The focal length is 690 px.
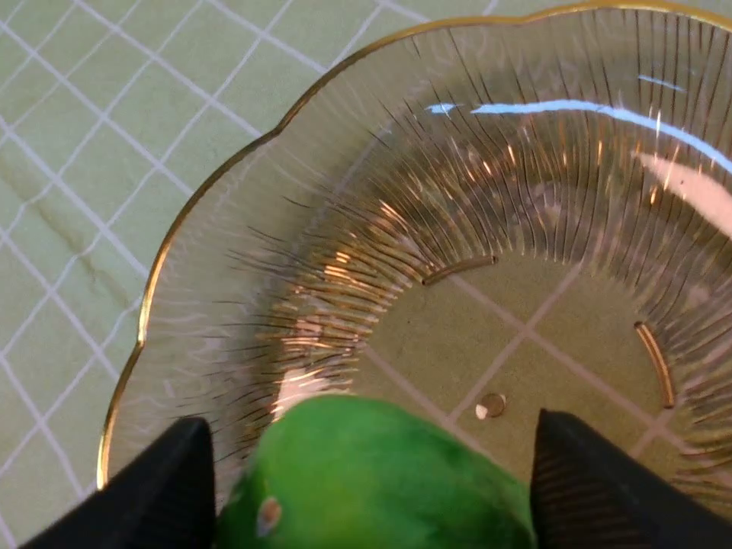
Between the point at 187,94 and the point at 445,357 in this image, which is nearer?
the point at 445,357

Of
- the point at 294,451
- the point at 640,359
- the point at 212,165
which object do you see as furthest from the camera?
the point at 212,165

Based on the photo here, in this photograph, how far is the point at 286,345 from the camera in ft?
0.717

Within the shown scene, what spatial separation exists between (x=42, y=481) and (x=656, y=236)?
20.7 cm

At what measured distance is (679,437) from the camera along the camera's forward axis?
0.568ft

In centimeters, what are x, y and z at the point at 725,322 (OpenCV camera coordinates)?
(8.9, 1.2, 17.6)

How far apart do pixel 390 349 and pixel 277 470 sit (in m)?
0.120

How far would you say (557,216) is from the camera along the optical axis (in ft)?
0.675

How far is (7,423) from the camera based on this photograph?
24.5cm

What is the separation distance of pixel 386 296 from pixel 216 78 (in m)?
0.133

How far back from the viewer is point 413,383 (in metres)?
0.203

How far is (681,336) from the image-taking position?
0.179m

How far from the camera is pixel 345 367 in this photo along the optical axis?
21.2 centimetres

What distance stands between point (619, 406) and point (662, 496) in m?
0.110

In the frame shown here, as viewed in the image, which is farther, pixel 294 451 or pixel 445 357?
pixel 445 357

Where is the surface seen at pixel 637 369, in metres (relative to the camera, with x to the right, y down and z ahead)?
(0.070, 0.025, 0.182)

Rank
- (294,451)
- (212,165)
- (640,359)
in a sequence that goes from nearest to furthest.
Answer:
(294,451)
(640,359)
(212,165)

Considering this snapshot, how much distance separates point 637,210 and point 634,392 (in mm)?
51

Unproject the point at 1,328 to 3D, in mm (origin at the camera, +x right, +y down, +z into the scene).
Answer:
(-142, 21, 265)

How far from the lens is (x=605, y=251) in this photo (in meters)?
0.196

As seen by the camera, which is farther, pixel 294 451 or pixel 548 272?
pixel 548 272

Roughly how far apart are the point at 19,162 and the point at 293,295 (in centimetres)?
16.6

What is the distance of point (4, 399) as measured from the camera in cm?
24.9
